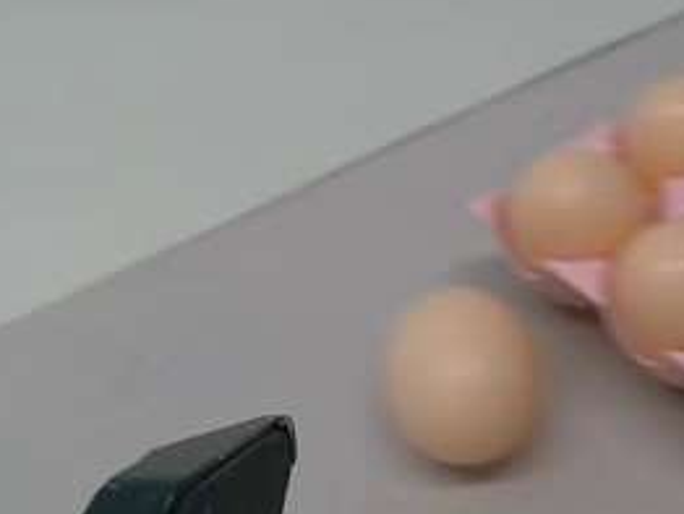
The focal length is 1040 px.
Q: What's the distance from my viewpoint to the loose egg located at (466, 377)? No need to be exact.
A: About 23 cm.
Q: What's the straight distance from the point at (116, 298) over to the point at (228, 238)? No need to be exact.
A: About 4 cm.
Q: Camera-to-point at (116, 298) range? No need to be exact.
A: About 31 cm.
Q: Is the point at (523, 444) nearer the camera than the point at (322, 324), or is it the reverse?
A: The point at (523, 444).
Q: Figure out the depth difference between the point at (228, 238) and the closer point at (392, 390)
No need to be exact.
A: About 9 cm.
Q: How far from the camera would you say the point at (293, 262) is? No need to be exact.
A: About 31 cm.
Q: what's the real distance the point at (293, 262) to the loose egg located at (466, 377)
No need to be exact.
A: About 9 cm.
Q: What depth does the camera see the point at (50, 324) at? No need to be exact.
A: About 30 cm.
